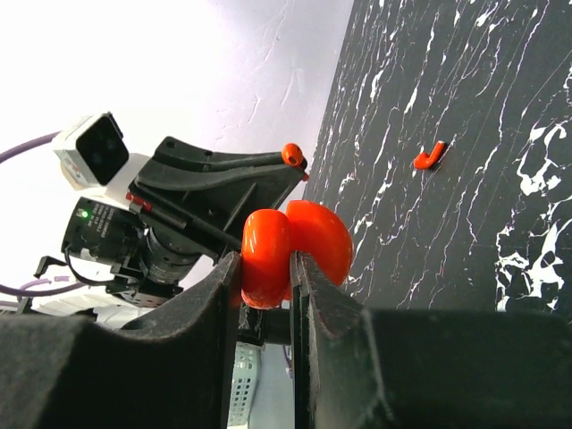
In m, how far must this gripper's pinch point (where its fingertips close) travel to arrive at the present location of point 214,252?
0.140

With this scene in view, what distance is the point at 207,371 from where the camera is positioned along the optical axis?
0.074 metres

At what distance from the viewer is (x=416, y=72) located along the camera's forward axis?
1.192ft

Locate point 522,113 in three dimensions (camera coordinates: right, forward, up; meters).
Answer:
(0.145, 0.215, 0.064)

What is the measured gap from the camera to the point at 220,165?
267 mm

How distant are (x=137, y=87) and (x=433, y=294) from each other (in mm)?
685

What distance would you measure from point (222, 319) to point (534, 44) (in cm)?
24.9

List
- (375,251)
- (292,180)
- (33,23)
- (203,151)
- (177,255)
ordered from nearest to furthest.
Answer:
(292,180) → (203,151) → (177,255) → (375,251) → (33,23)

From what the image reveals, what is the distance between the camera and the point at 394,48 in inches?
16.82

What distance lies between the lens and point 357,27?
0.606 metres

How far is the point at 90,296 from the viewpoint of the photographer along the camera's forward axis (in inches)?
17.19

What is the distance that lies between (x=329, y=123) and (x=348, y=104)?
0.320 ft

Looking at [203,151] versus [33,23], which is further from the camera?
[33,23]

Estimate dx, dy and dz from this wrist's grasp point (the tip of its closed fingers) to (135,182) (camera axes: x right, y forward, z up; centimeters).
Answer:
(-10.2, 10.5, 4.2)

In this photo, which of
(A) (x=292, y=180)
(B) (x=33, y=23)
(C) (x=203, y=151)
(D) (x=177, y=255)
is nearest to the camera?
(A) (x=292, y=180)

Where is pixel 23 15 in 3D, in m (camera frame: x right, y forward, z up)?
(-0.482, 0.639, 0.370)

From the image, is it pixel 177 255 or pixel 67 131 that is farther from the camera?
pixel 177 255

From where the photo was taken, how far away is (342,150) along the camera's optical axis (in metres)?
0.561

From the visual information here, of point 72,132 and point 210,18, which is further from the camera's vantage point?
point 210,18

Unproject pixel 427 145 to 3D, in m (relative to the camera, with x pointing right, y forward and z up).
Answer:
(0.127, 0.317, 0.066)

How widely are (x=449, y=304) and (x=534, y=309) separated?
0.226 feet

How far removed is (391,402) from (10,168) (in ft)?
2.938

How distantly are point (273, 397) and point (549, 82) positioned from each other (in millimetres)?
712

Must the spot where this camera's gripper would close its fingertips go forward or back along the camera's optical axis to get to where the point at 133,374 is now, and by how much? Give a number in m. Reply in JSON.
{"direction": "back", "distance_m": 0.105}

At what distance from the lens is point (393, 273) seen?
1.100 feet

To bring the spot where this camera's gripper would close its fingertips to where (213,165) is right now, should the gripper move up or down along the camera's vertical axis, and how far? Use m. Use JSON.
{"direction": "up", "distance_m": 0.057}

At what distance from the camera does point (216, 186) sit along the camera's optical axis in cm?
25.5
